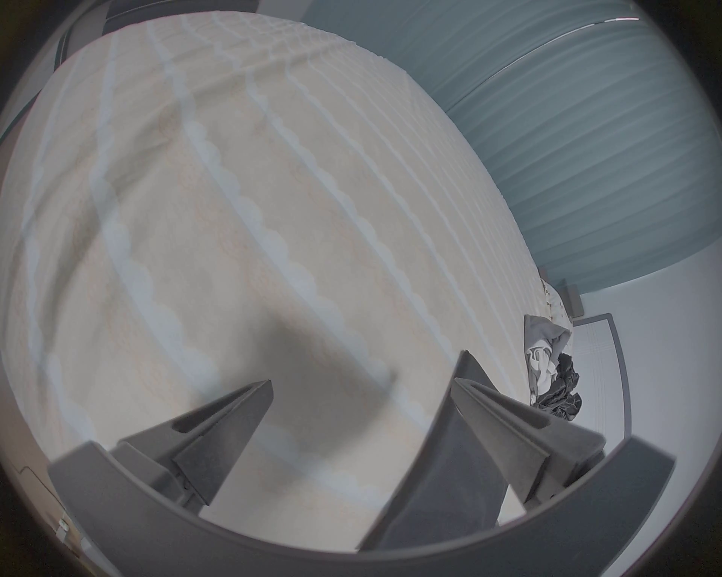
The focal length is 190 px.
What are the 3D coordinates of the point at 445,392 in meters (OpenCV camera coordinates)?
(0.085, 0.104, 0.170)

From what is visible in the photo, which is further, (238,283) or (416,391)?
(416,391)

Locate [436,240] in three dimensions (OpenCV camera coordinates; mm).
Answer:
(95, -59, 228)

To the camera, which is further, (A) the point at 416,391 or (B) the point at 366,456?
(A) the point at 416,391

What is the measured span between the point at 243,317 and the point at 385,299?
4.14 inches

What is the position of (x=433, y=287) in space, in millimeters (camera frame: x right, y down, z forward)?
(79, -1, 200)

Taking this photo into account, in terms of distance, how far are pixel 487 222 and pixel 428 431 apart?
1.551 ft

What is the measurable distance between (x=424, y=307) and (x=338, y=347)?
0.10 m

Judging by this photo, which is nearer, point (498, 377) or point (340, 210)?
point (340, 210)

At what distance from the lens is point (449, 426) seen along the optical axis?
0.486ft

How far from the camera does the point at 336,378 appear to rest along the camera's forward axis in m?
0.12

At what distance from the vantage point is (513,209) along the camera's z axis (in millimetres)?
1066

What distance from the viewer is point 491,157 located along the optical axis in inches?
37.72

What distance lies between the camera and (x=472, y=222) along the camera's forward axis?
0.34 metres

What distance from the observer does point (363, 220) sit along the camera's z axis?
16.7 centimetres

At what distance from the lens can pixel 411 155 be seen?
26.7 cm

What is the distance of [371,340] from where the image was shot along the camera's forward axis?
14.0cm

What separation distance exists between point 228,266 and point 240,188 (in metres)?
0.06

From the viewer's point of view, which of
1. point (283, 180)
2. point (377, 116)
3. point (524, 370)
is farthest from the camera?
point (524, 370)

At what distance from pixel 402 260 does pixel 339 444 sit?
15.8 cm

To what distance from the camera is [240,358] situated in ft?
0.29

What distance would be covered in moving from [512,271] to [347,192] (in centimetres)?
53.0

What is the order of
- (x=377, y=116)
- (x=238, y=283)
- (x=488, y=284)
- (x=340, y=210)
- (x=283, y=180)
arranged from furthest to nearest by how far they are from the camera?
(x=488, y=284) > (x=377, y=116) > (x=340, y=210) > (x=283, y=180) > (x=238, y=283)
